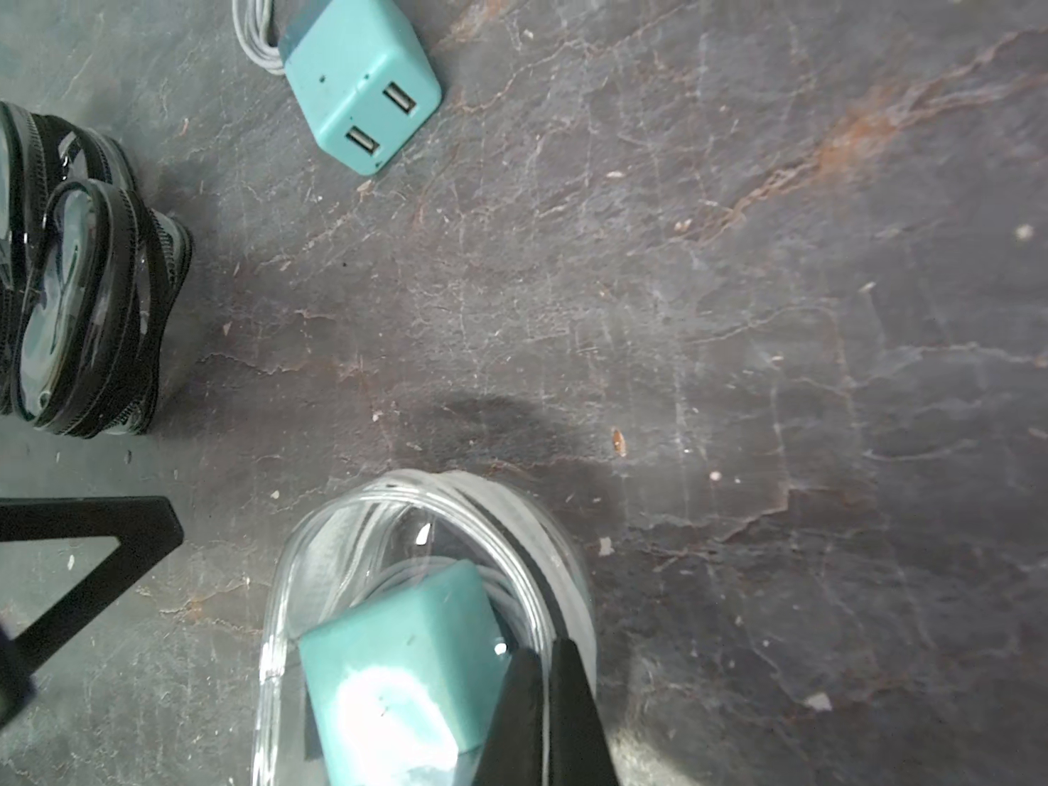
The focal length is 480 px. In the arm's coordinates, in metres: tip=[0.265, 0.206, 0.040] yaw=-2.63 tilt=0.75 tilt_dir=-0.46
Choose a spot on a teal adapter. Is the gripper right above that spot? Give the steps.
Teal adapter: at (398, 664)
Spot straight below the gripper: (594, 643)
Offset right in the image ≈ -0.029 m
Offset up in the image ≈ 0.001 m
Image right, in the arm's axes = (cos(yaw), sin(yaw)) = (cos(-2.63), sin(-2.63)) = (-0.872, -0.490)
Image up, in the arm's axes = (-sin(yaw), cos(yaw)) = (0.490, -0.872)
Move = offset right · image right + offset up · image up = -0.029 · (-0.872, -0.490) + 0.001 · (0.490, -0.872) = (0.026, 0.013) m
Goal = tip + move = (0.265, 0.206) + (0.026, 0.013) = (0.291, 0.219) m
Length of the move = √(0.026² + 0.013²) = 0.029 m
Lined up (within 0.02 m)? 0.029 ≥ 0.02, so no
